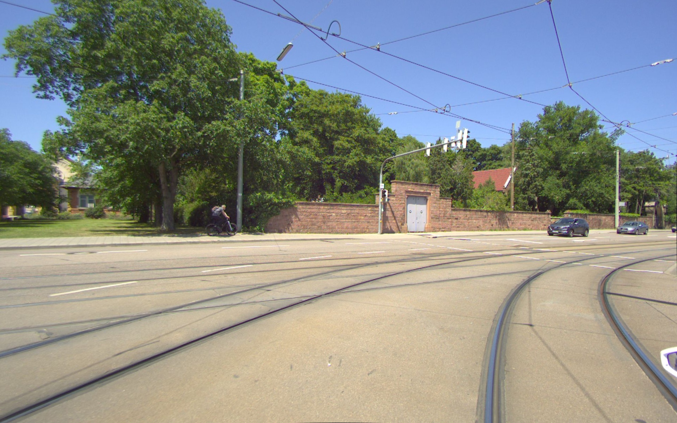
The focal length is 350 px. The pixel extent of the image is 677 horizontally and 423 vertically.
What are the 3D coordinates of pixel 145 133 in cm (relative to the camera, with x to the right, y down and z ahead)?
(-953, -377, 1687)

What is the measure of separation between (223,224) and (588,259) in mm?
17089

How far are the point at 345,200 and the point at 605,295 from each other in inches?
770

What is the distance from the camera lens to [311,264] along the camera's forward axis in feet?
33.9

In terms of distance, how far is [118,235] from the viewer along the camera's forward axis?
58.2 ft

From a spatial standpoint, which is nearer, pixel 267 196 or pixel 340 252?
pixel 340 252

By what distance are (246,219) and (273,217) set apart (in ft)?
8.20

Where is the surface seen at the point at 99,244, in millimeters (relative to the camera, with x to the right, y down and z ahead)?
(-10140, 1226, 14602)

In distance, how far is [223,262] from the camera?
1054 cm

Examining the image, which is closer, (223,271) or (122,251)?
(223,271)

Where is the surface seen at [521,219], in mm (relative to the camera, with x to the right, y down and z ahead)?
(18791, 563, 36183)

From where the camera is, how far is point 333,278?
8.26 m

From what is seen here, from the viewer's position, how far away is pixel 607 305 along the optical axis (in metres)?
6.16

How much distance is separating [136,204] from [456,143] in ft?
90.9

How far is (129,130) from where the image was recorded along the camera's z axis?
616 inches

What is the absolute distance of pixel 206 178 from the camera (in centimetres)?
3314

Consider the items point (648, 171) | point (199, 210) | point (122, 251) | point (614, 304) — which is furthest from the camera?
point (648, 171)

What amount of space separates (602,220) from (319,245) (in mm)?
47585

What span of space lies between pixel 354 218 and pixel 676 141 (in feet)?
61.5

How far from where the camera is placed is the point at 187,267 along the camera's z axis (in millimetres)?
9652

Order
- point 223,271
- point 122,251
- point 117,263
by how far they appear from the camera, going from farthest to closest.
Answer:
1. point 122,251
2. point 117,263
3. point 223,271

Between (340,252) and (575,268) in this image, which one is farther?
(340,252)

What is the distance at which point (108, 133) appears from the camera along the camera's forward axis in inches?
626
